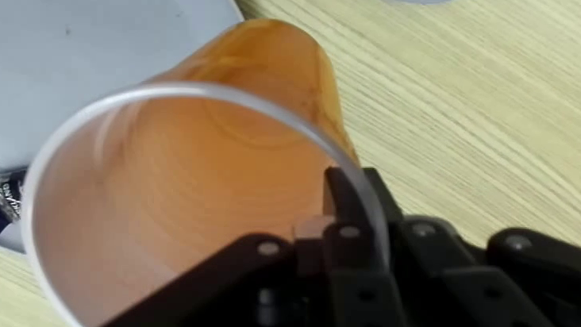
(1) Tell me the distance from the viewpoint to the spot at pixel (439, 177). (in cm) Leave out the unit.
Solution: 39.3
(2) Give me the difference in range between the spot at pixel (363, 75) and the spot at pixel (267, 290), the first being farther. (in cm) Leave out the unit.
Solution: 23.7
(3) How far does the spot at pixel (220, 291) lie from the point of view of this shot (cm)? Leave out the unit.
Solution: 10.6
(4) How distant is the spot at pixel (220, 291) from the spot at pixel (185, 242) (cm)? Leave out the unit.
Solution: 10.0
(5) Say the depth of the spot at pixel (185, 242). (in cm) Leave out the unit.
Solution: 20.3
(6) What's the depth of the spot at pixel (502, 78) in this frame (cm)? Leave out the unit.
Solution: 35.5
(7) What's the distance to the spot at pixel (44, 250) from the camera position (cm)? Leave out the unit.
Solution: 15.7
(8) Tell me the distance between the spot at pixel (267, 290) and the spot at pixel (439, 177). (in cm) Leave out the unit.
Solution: 29.5
